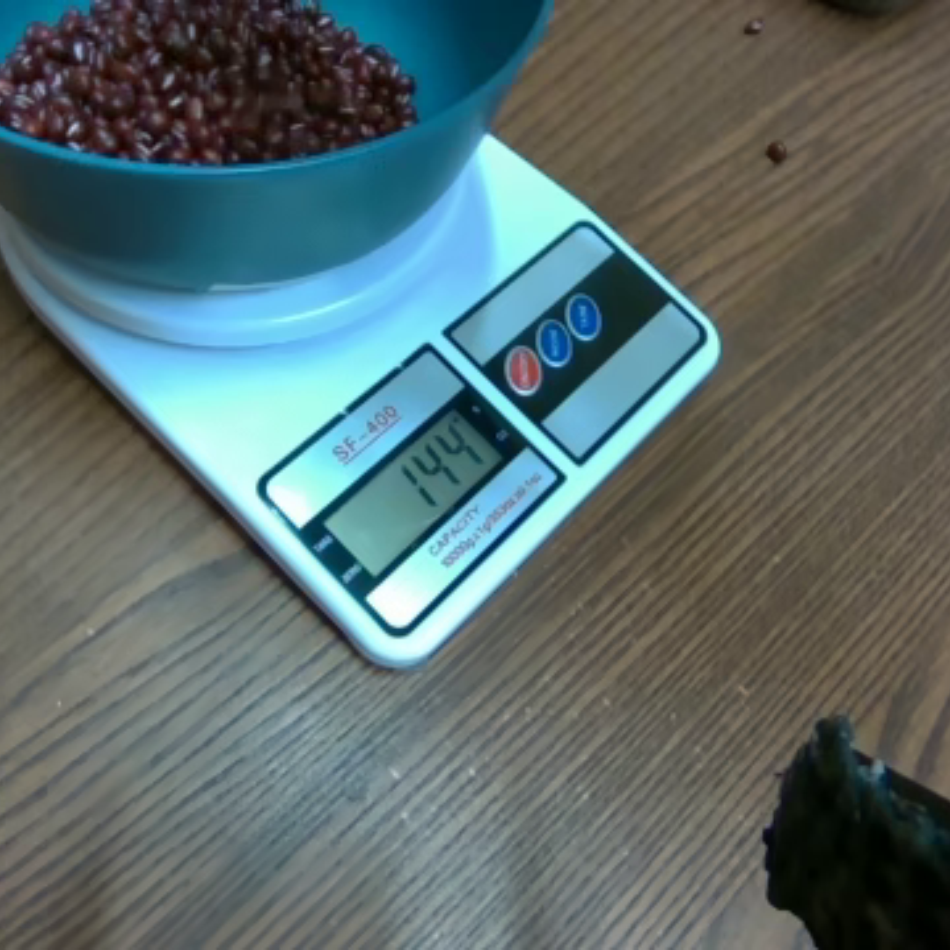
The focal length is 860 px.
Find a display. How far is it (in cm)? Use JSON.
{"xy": [442, 465], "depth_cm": 23.5}
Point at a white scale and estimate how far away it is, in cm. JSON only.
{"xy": [405, 399], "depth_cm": 24.0}
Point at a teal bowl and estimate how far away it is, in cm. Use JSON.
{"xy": [241, 225], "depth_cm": 18.4}
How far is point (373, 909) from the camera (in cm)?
20.2
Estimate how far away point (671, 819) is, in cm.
21.7
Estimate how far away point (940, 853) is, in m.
0.071
